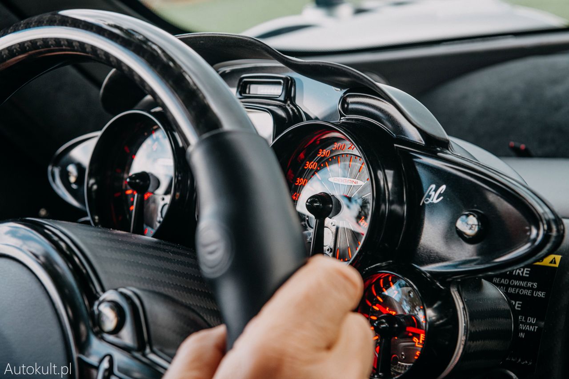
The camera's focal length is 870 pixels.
Prompt: Give me the depth of pixel column 561, row 134. Give it in centimeters.
Response: From the viewpoint of this photo, pixel column 561, row 134 is 102.4 centimeters away.

Prompt: Find the real distance, not the image one, between the gauge needle at column 386, row 337 and the black gauge needle at column 140, row 190. Give it in centimeters.
Response: The 3D distance between the gauge needle at column 386, row 337 and the black gauge needle at column 140, row 190 comes to 26.0 centimeters.

Prompt: Which has more distance from the camera: the black gauge needle at column 140, row 190 or the gauge needle at column 386, row 337?
Response: Measured from the camera, the farther of the gauge needle at column 386, row 337 and the black gauge needle at column 140, row 190 is the black gauge needle.

